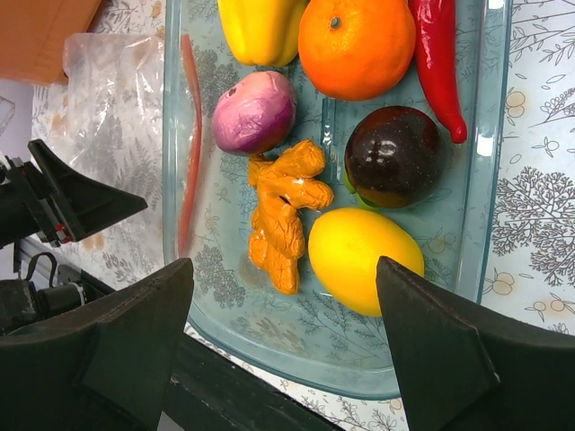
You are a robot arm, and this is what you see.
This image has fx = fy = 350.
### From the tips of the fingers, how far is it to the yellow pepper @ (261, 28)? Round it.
21 centimeters

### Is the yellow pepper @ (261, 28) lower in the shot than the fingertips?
no

